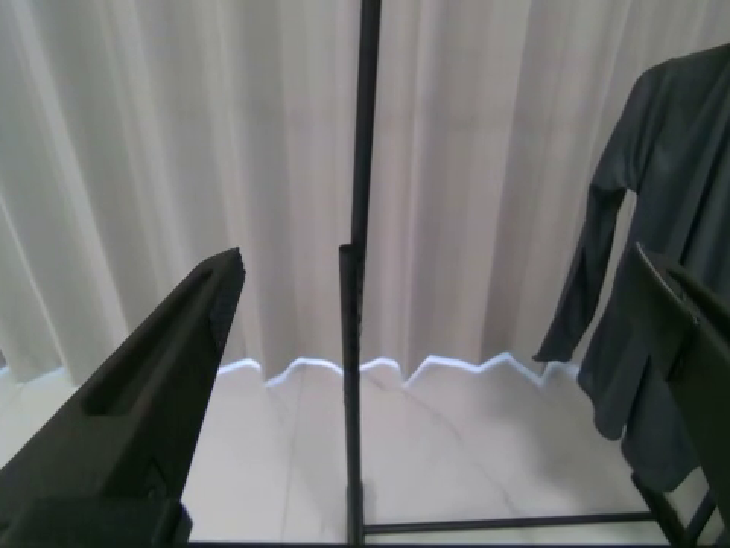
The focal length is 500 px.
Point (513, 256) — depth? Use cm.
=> 134.8cm
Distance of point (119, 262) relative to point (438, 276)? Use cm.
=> 85.4cm
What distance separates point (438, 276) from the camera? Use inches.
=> 55.3in
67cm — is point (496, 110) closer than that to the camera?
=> no
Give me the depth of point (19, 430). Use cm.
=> 130.2cm
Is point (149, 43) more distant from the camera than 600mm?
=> yes
